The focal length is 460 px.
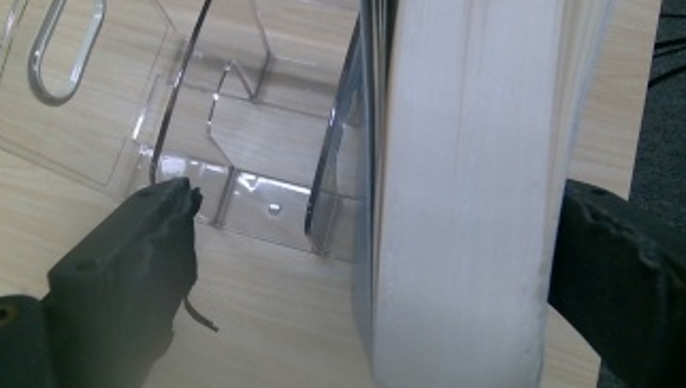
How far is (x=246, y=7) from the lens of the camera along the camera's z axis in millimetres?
281

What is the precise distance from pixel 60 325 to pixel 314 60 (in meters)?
0.322

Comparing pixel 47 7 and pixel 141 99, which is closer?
pixel 47 7

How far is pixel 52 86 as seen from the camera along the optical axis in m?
0.263

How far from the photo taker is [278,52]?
0.363m

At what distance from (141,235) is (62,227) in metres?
0.319

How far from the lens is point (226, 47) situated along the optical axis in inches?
10.71

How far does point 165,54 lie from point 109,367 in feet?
1.132

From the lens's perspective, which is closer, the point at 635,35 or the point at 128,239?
the point at 128,239

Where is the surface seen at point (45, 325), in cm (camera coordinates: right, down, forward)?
(-4.0, 1.8, 6.1)

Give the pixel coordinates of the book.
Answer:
(456, 156)

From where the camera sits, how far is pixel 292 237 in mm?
331

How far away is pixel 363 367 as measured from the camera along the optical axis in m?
0.314

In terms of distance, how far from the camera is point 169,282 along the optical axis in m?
0.083

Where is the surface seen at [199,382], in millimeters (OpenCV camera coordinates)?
(-98, 127, 313)

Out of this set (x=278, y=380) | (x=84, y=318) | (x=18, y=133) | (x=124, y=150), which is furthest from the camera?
(x=124, y=150)

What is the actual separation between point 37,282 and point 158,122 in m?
0.146

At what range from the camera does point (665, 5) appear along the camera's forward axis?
3.672ft
